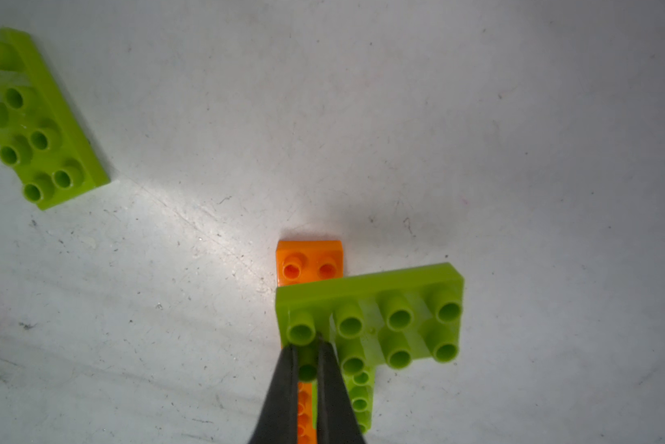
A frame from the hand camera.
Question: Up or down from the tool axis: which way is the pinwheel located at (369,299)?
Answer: It's up.

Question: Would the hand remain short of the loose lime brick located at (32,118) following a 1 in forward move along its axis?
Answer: yes

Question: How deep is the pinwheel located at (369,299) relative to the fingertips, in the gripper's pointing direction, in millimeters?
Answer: Roughly 7 mm.

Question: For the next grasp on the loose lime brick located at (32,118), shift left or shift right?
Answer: Hmm, left.

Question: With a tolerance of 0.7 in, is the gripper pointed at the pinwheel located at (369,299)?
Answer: no

